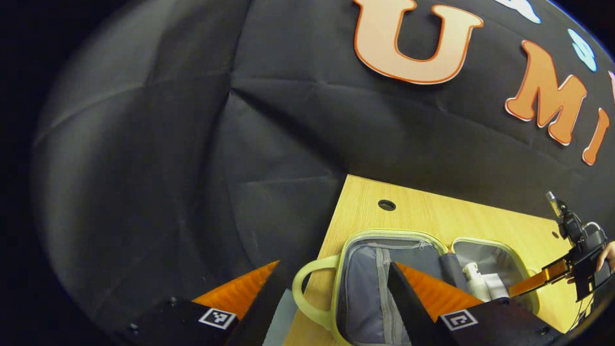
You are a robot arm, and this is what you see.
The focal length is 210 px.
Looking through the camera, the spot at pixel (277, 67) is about 53.7 cm away.
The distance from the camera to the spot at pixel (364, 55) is 46.1 cm.
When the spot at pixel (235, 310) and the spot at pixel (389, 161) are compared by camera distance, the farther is the spot at pixel (389, 161).
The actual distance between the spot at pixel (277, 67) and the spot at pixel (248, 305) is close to 62.8 cm.
